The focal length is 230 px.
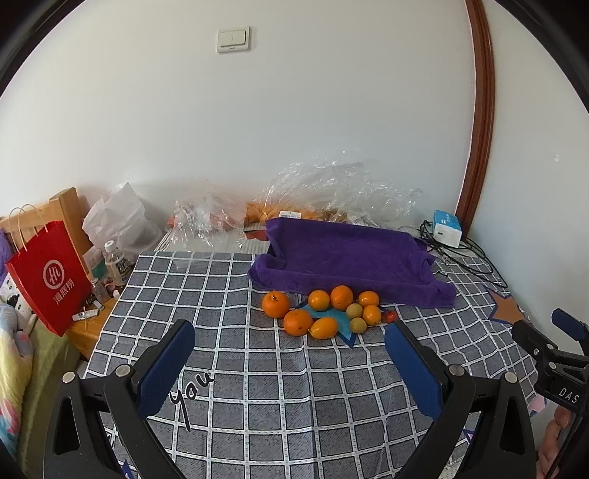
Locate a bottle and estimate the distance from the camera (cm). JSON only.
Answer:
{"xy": [117, 262], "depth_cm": 42.3}

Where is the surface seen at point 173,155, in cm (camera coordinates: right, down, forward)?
(-35.1, -25.3, 57.0)

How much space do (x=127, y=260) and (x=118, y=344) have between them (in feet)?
0.968

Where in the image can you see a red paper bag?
(50, 273)

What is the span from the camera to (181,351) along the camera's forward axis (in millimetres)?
85

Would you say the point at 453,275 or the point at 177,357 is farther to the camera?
the point at 453,275

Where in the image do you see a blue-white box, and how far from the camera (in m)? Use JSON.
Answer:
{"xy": [447, 228], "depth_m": 0.549}

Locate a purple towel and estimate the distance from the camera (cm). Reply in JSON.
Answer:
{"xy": [350, 258], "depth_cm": 46.9}

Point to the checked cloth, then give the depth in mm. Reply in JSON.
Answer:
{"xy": [257, 369], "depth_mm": 250}

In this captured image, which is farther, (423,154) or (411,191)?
(423,154)

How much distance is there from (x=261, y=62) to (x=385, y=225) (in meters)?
0.557

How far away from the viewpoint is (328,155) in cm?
60.4

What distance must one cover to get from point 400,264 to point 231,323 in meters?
0.364

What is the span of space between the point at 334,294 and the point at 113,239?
0.580m

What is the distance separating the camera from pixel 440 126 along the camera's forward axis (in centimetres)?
55.2

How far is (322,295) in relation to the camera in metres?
0.343

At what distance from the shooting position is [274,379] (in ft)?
0.781

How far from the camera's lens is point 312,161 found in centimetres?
60.8

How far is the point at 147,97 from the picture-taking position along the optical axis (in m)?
0.469

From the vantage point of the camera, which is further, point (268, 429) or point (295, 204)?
point (295, 204)

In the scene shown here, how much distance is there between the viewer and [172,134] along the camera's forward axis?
1.771 ft

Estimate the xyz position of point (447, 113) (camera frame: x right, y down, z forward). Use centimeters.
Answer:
(49.2, -41.8, 52.8)
